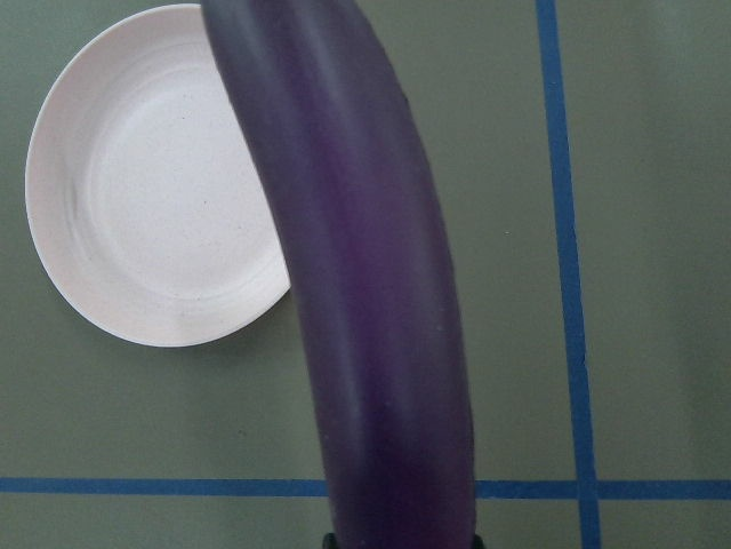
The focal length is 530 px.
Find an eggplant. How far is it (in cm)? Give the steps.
Position in the image: (366, 287)
Endpoints: (292, 286), (449, 250)
Size in the image = √((449 − 292)² + (286 − 250)²) = 161 px
True size ≈ 3.5 cm
Depth = focal length × true size / size in the image = 530 × 3.5 / 161 = 11.5 cm
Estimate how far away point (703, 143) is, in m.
0.276
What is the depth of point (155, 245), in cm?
33.9
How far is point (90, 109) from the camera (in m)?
0.340
